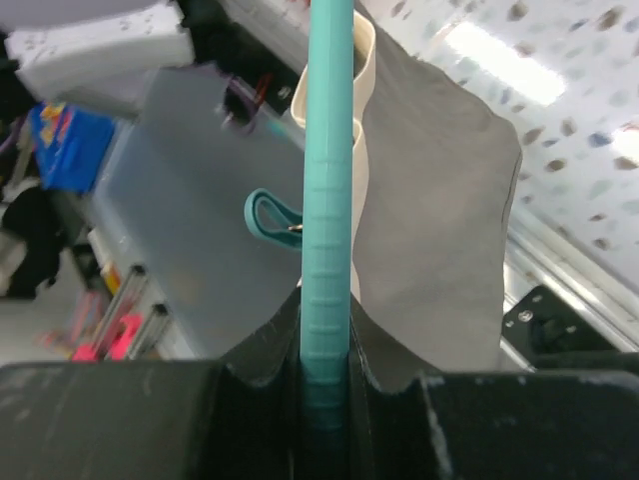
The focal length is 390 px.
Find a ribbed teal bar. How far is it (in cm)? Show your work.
Location: (329, 107)
Endpoints: (303, 215), (350, 216)
Size in pixels = √((350 - 303)² + (216 - 215)²) = 47 px
Physical size ≈ 1.0 cm
Distance = focal length · physical size / size in pixels = 390 · 1.0 / 47 = 8.3 cm
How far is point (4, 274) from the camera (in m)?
1.939
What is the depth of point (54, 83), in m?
0.464
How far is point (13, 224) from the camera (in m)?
1.996
